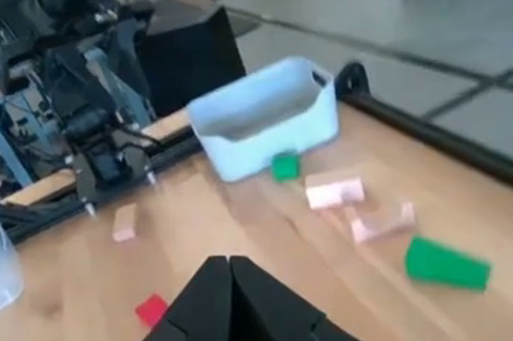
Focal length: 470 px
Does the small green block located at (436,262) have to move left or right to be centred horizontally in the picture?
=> Left.
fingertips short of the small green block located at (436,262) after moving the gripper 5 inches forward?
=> Yes.
